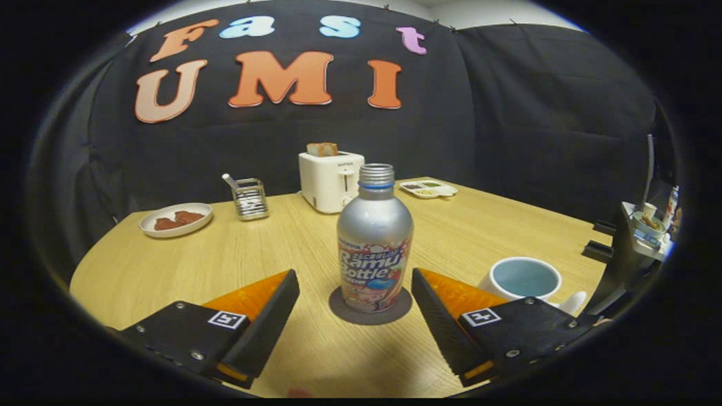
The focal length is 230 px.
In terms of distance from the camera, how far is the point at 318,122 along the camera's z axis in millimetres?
597

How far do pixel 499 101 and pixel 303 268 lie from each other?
0.901m

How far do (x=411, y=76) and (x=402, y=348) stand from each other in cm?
81.1

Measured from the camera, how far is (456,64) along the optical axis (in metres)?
0.701

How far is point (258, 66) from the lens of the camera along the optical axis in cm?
46.8

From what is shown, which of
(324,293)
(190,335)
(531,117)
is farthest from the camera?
(531,117)

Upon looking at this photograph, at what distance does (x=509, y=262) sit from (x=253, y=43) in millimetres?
767

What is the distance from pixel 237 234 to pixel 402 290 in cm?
30.1

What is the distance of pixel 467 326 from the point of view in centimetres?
7.6

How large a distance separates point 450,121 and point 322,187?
62.9 cm

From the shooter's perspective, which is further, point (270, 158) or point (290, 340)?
point (270, 158)

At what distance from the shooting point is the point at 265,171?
59.9 cm

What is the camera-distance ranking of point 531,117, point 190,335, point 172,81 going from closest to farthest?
point 190,335 → point 172,81 → point 531,117

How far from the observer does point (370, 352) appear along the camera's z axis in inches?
5.84

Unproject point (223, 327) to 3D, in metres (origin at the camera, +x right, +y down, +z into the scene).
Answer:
(-0.056, 0.061, 0.068)

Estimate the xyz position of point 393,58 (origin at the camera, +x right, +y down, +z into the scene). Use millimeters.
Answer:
(118, -539, 593)

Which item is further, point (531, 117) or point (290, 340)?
point (531, 117)

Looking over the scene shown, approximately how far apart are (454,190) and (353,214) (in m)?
0.498

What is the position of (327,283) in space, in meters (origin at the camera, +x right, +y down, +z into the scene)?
(-0.037, 0.106, 0.243)

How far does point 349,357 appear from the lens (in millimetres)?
143

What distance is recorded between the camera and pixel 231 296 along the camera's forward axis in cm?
10.3

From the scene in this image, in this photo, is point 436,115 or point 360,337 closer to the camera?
point 360,337

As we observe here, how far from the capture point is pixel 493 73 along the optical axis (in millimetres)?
629
